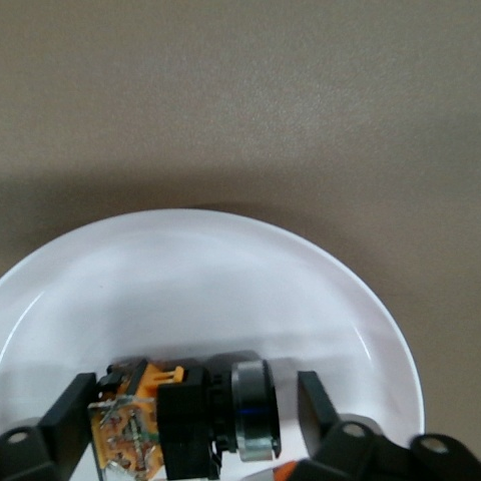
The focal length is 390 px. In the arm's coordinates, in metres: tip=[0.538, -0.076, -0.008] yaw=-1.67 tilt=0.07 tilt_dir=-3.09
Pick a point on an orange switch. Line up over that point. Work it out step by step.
Orange switch: at (185, 422)
Spot straight below the gripper: (197, 383)
Gap right in the picture ≈ -0.002 m
Gap up in the picture ≈ 0.002 m
Picture right, in the arm's axes = (cos(yaw), sin(yaw)) = (cos(-1.67), sin(-1.67)) = (-0.099, -0.995)
Picture up, in the arm's axes = (-sin(yaw), cos(yaw)) = (0.995, -0.099)
Move = gap right × picture right + gap up × picture up = -0.002 × (-0.099, -0.995) + 0.002 × (0.995, -0.099) = (0.002, 0.002) m
Goal = tip + move = (0.538, -0.076) + (0.002, 0.002) = (0.540, -0.074) m
Length of the move = √(0.002² + 0.002²) = 0.003 m
Lined up already (within 0.02 m)? 0.003 < 0.02, so yes
